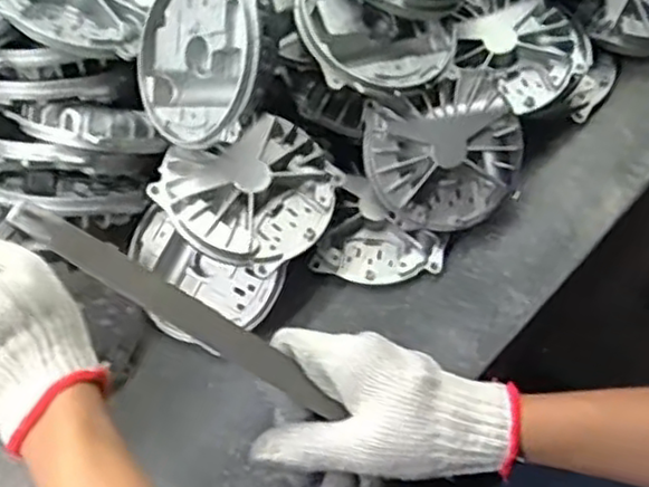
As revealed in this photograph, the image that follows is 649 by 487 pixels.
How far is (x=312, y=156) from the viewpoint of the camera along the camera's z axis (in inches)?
20.01

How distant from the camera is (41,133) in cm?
51.0

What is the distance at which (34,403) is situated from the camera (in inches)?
16.81

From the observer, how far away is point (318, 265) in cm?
54.8

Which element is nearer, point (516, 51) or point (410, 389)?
point (410, 389)

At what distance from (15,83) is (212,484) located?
0.292 m

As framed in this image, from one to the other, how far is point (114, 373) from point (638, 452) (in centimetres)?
33.5

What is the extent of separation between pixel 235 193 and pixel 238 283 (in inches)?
2.72

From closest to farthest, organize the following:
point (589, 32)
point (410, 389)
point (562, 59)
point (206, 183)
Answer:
point (410, 389) < point (206, 183) < point (562, 59) < point (589, 32)

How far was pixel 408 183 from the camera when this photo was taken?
1.699ft

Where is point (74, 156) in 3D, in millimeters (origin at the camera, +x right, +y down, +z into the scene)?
(-163, -57, 506)

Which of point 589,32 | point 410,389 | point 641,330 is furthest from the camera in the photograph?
point 641,330

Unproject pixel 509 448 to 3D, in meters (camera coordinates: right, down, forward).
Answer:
(0.108, 0.119, 0.442)

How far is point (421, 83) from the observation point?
1.628 feet

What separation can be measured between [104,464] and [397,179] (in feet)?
0.838

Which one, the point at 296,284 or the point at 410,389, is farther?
the point at 296,284

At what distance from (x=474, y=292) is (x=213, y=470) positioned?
0.216m

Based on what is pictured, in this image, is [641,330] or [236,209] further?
[641,330]

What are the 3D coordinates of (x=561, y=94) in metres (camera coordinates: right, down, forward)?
(0.172, -0.108, 0.552)

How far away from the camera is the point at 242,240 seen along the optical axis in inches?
18.57

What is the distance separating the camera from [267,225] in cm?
49.4

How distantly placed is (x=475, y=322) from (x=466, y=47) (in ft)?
0.657

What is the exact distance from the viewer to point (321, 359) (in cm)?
44.8
